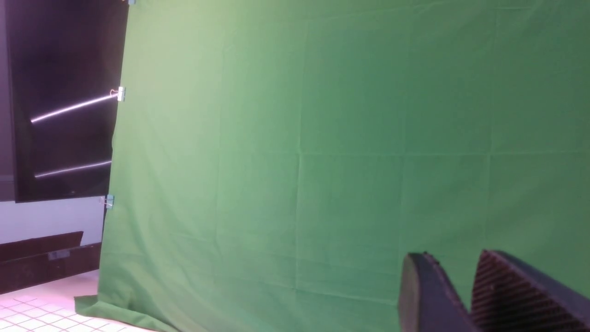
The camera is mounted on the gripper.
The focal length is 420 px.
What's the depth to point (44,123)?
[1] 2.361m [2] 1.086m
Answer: 2
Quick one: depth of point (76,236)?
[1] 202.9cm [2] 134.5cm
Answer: 1
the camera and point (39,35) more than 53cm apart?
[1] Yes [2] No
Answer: 1
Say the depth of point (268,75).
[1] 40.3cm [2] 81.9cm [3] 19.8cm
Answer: 2
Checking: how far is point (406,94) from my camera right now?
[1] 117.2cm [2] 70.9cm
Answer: 2
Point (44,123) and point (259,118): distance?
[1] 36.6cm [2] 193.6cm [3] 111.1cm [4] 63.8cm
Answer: 4
